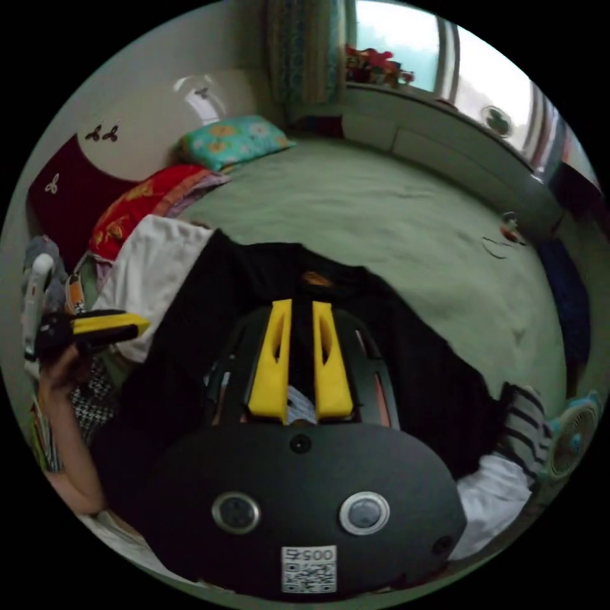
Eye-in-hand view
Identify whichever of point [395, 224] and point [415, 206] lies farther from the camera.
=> point [415, 206]
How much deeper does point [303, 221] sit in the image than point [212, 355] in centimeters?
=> 17 cm
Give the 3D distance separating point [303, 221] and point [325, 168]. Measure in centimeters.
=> 45 cm
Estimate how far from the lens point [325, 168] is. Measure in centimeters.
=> 66 cm
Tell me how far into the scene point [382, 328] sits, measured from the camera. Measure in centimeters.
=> 31 cm
